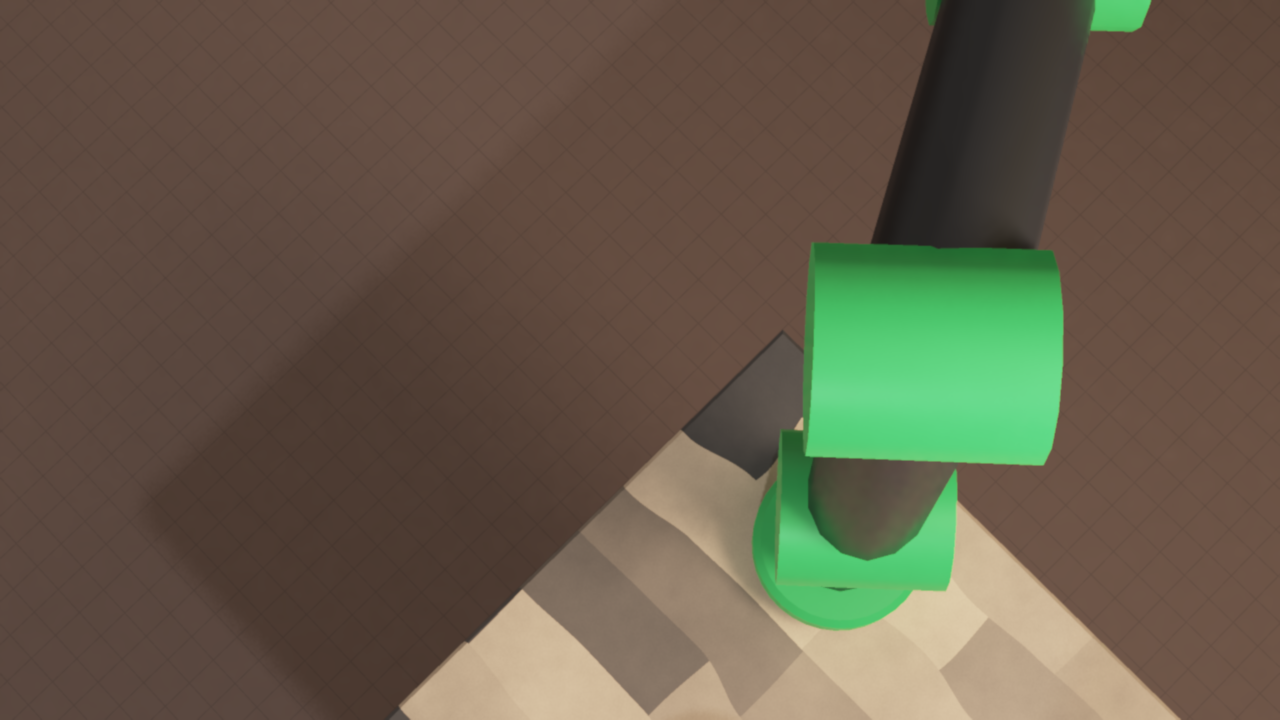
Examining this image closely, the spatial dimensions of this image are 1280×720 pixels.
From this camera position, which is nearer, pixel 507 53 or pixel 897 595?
pixel 897 595

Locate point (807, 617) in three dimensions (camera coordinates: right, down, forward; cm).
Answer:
(8.6, 13.3, 102.7)

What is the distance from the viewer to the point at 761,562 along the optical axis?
1.032 meters

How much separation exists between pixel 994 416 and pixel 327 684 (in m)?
1.229

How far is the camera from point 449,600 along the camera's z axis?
1.754 meters

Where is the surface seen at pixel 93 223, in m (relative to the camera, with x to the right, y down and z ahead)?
(-0.501, -0.125, 1.827)

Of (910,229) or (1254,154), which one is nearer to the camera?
(910,229)

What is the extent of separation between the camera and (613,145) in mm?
1823

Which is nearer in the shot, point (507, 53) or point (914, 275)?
point (914, 275)

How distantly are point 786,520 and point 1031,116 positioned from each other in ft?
0.835

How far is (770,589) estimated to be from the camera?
3.382ft

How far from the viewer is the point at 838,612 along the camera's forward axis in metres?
1.024

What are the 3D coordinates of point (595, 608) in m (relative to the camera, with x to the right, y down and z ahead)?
(-0.024, 0.133, 1.064)

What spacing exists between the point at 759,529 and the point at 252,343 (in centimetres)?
87.7

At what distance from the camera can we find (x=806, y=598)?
3.367ft

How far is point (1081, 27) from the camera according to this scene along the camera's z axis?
69.0cm

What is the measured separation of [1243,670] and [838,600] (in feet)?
2.704

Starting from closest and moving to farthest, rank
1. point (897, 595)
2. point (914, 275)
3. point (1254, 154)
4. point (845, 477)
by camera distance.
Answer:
point (914, 275) < point (845, 477) < point (897, 595) < point (1254, 154)

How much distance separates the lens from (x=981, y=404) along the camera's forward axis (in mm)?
605

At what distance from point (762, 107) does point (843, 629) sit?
0.868 meters

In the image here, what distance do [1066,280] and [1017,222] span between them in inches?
46.39

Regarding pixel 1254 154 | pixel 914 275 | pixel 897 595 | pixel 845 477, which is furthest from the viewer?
pixel 1254 154

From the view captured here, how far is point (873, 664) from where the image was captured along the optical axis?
3.457 feet
